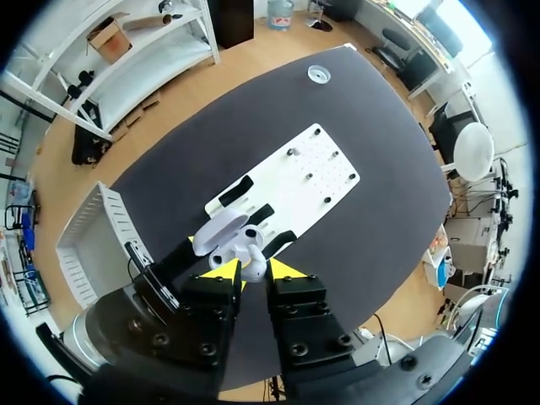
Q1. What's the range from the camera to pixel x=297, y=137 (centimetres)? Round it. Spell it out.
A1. Thirty-five centimetres.

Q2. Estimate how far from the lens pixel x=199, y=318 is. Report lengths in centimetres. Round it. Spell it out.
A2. Six centimetres.

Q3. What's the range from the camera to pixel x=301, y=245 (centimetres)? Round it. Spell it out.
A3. Thirty-four centimetres.

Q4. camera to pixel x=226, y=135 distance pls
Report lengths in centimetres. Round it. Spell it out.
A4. Thirty-six centimetres.

